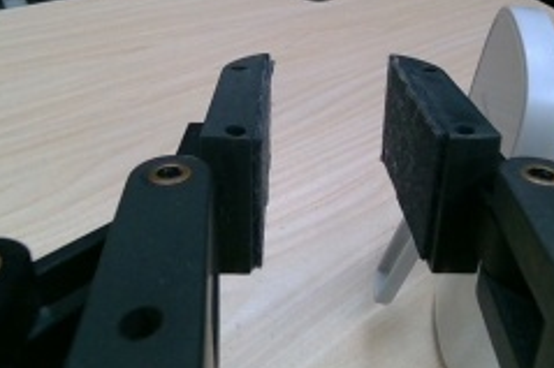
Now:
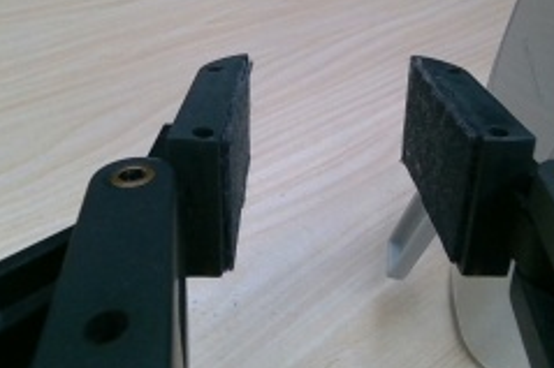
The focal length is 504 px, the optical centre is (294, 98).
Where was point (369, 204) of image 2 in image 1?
[361, 237]
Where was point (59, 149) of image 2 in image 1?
[80, 184]
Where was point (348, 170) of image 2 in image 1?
[342, 205]
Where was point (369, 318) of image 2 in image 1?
[359, 340]
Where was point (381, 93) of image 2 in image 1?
[373, 135]
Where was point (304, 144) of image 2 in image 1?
[302, 181]
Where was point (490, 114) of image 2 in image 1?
on the gripper
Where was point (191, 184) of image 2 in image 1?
on the gripper
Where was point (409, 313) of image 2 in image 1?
[395, 336]
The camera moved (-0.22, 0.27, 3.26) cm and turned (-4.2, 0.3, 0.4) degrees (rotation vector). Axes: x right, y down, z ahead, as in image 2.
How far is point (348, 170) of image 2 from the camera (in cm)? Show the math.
In image 1: (342, 205)
Lens distortion: small
Without the rotation = (342, 205) rotated by (4.2, -0.3, -0.4) degrees = (339, 167)
Parallax in x = 339 - 348 = -9 px, too small to triangulate
Estimated depth: about 29.6 cm
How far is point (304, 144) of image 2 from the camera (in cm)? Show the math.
In image 1: (302, 181)
Lens distortion: small
Without the rotation = (302, 181) rotated by (4.2, -0.3, -0.4) degrees = (300, 143)
Parallax in x = 300 - 304 = -4 px, too small to triangulate
Estimated depth: about 30.6 cm
